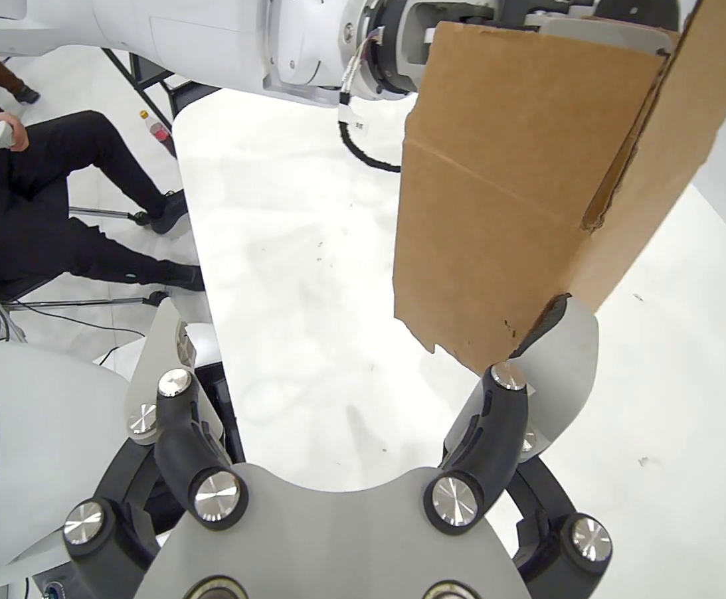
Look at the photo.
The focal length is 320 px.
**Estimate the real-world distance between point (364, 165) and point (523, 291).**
The distance is about 14 inches.

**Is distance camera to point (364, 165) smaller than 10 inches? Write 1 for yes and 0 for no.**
0

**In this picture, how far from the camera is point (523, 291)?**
5 inches from the camera.

